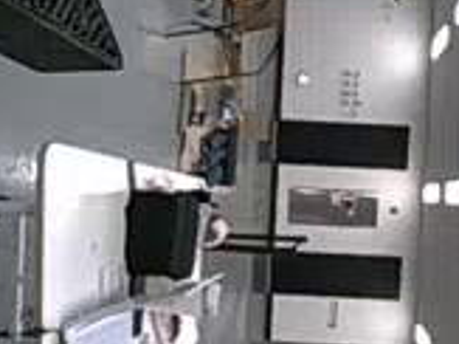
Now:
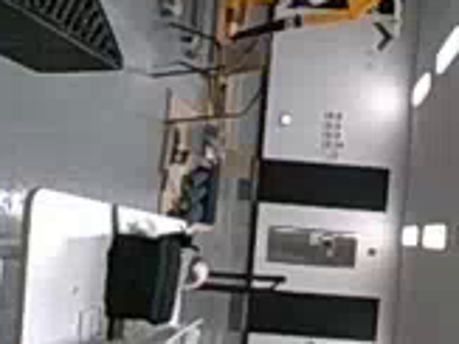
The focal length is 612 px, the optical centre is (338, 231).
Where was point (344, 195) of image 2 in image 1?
[365, 154]
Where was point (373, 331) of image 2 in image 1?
[396, 289]
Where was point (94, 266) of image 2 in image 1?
[112, 223]
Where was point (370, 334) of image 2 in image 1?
[393, 292]
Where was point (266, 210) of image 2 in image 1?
[286, 170]
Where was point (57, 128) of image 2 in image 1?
[72, 91]
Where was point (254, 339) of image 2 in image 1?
[279, 300]
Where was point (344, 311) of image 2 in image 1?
[367, 270]
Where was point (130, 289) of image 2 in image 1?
[150, 245]
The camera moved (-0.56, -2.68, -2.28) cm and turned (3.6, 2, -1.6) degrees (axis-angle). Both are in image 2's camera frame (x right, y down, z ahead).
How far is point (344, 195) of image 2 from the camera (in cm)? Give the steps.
Same point in image 1: (365, 154)
Lens distortion: small
Without the rotation = (365, 154) rotated by (-3.6, -2, 1.6) degrees = (345, 193)
Disparity in y = 193 - 195 = -2 px, too small to triangulate
Depth ≈ 1003.5 cm
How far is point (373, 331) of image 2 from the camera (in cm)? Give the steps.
Same point in image 1: (396, 289)
Lens distortion: small
Without the rotation = (396, 289) rotated by (-3.6, -2, 1.6) degrees = (373, 329)
Disparity in y = 329 - 331 = -2 px, too small to triangulate
Depth ≈ 1005.5 cm
